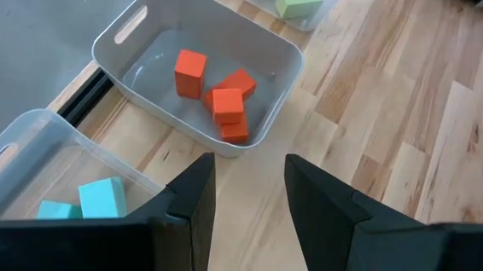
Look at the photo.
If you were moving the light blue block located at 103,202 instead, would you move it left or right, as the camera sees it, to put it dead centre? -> Right.
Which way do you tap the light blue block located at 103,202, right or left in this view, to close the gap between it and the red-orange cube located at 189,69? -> Right.
